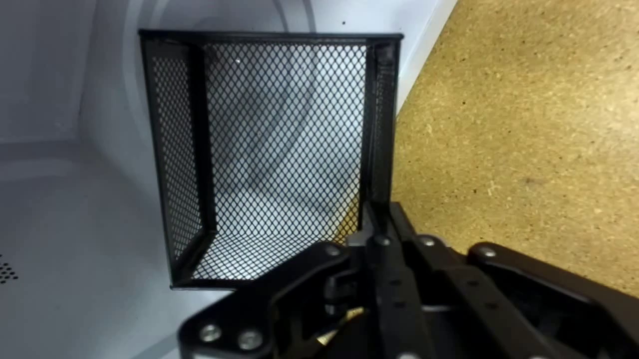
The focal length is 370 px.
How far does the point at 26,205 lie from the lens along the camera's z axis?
307 millimetres

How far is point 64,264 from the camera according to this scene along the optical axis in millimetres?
284

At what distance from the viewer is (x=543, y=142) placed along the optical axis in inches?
9.02

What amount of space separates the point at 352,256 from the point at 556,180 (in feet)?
0.57

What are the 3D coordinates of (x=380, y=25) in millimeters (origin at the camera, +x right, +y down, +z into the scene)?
(36, -93, 218)

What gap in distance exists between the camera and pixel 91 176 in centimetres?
36.9

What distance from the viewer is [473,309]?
0.09 m

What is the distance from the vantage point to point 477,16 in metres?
0.24

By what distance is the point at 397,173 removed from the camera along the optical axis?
0.924 ft

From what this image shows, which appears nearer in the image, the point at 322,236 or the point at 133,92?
the point at 322,236

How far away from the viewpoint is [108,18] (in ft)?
1.21

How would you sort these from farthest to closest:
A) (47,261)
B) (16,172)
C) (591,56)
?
(16,172)
(47,261)
(591,56)

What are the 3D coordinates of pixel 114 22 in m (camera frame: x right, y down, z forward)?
(-0.203, -0.158, 0.364)

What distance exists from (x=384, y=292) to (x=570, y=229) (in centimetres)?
19.5

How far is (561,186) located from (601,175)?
2.1cm

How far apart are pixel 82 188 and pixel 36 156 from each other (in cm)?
6.4

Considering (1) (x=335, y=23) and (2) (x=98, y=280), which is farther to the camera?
(2) (x=98, y=280)
